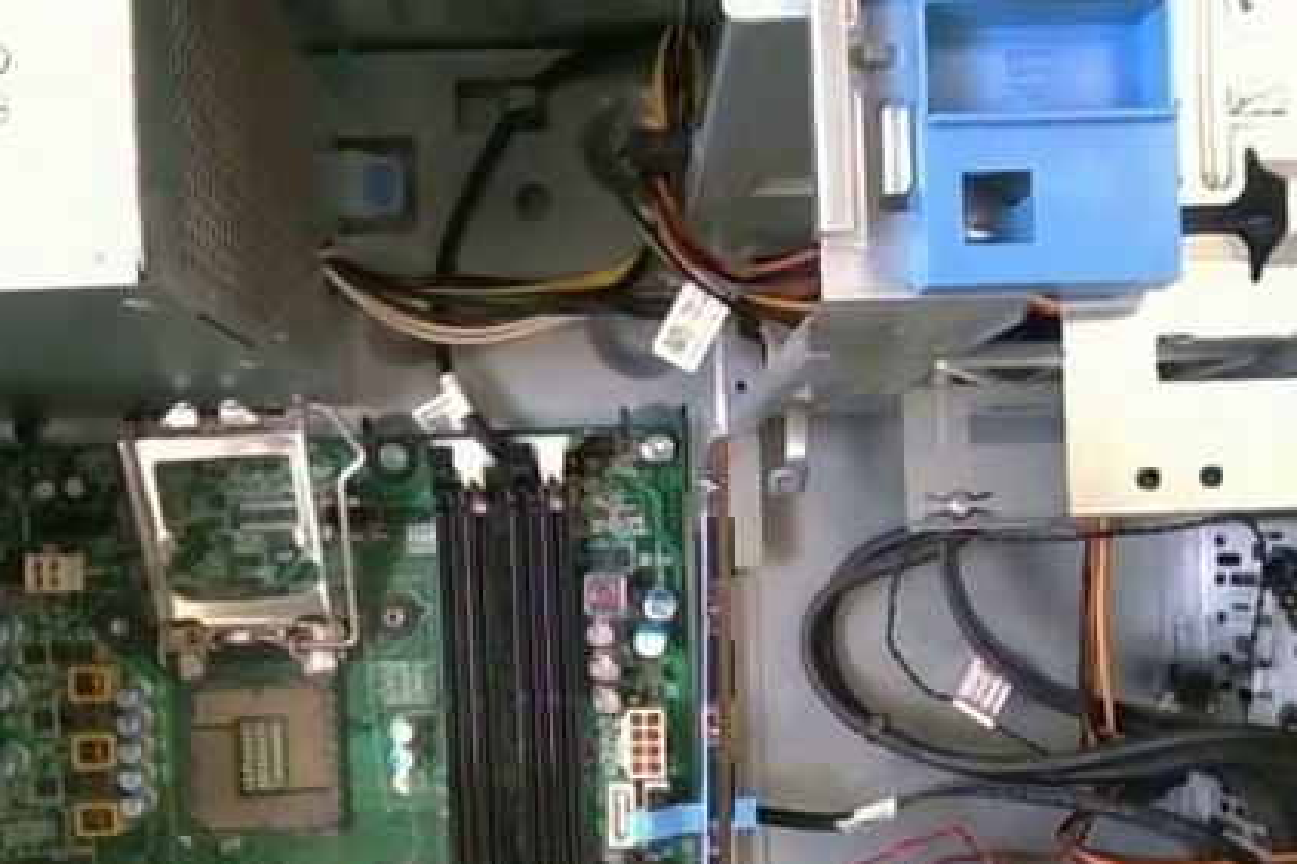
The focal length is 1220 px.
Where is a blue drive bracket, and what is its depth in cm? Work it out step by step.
Position in the image: (1018, 69)
Edges: (871, 78), (1172, 68)
Size in pixels = √((1172 − 871)² + (78 − 68)²) = 301 px
Physical size ≈ 4.4 cm
Depth = focal length × physical size / size in pixels = 1220 × 4.4 / 301 = 17.8 cm
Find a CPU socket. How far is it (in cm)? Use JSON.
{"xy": [250, 576], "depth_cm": 33.0}
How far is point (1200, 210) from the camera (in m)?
0.19
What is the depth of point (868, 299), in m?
0.19
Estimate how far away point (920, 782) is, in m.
0.35
